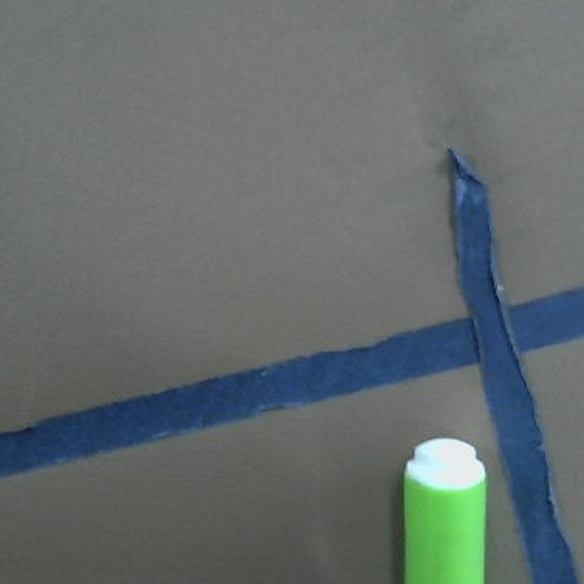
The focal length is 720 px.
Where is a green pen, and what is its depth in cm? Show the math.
Position in the image: (445, 473)
Edges: (406, 539), (484, 539)
Apparent size = 484 − 406 = 78 px
Real size ≈ 1.5 cm
Distance from the camera = focal length × real size ÷ apparent size = 720 × 1.5 ÷ 78 = 13.8 cm
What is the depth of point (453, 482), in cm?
13.7
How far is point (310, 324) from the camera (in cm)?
15.1
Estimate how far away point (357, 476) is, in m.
0.153
